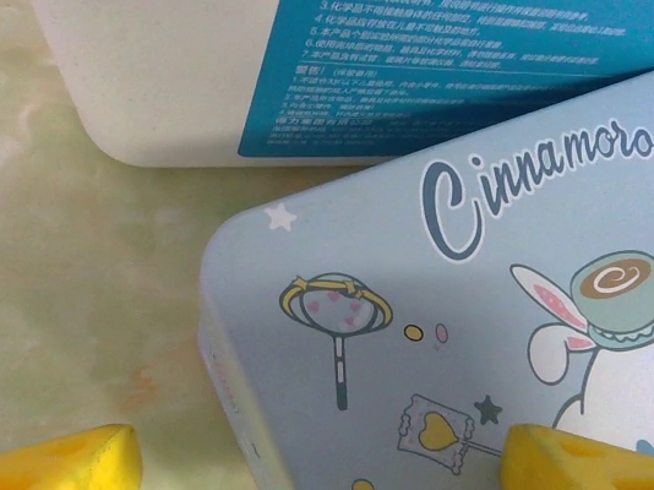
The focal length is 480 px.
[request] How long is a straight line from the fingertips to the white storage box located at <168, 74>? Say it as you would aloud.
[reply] Eighty-one millimetres.
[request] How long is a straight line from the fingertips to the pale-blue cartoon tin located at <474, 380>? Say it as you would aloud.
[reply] Thirty-two millimetres.
